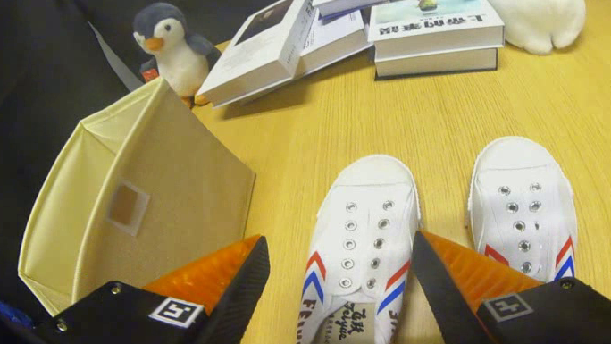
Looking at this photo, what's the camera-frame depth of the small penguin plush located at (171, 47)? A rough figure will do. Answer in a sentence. The depth is 44 cm.
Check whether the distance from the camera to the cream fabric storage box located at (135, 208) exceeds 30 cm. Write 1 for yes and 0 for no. 0
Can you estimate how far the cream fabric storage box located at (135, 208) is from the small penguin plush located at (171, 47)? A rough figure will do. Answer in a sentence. It comes to 39 cm.
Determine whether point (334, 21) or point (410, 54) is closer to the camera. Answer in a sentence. Point (410, 54) is nearer the lens.
